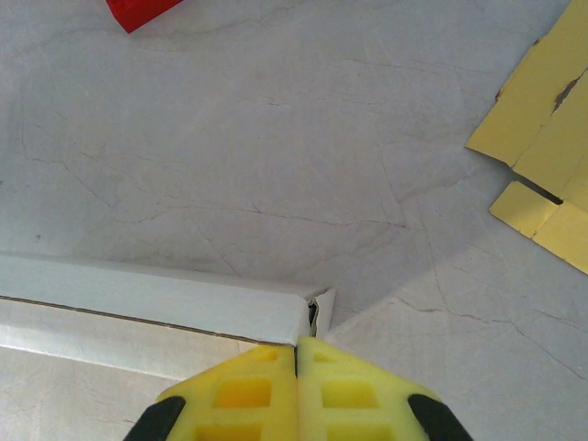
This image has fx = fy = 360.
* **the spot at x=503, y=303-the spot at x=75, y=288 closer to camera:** The spot at x=75, y=288
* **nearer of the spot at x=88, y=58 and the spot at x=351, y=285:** The spot at x=351, y=285
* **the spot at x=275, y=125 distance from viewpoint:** 259 mm
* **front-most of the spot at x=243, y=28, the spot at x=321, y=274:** The spot at x=321, y=274
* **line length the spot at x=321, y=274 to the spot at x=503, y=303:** 111 mm
